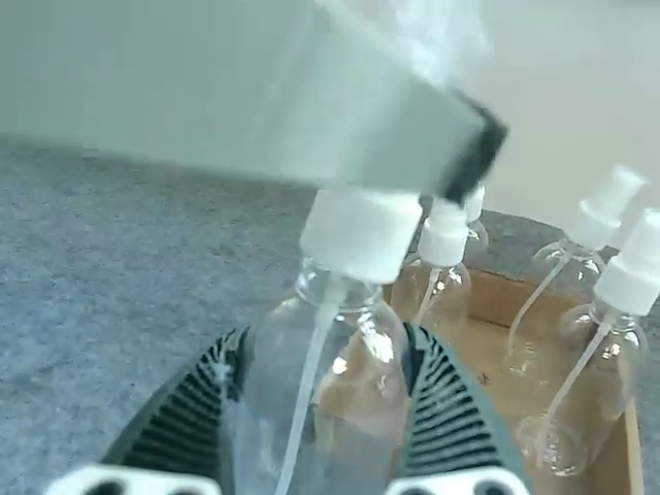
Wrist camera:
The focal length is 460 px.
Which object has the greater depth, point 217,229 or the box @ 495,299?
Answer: point 217,229
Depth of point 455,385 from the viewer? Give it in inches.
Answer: 3.7 in
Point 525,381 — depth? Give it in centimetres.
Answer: 30.2 cm
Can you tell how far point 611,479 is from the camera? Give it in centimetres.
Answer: 22.1 cm
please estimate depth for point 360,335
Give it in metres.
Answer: 0.098 m
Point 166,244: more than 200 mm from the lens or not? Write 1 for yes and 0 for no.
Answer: 1
